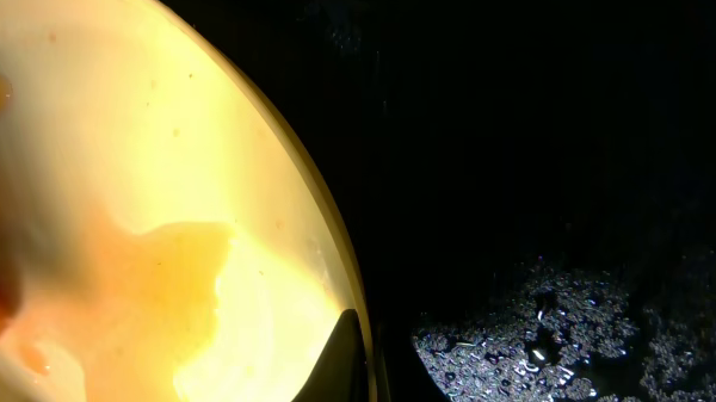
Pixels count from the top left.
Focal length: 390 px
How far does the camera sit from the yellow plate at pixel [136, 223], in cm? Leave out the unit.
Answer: 11.7
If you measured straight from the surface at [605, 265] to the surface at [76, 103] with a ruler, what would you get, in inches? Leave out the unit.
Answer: 5.7
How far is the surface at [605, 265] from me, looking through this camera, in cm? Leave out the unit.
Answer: 8.2
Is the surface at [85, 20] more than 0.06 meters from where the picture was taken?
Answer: Yes
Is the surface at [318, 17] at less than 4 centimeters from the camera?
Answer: No
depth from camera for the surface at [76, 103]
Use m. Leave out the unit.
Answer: 0.111
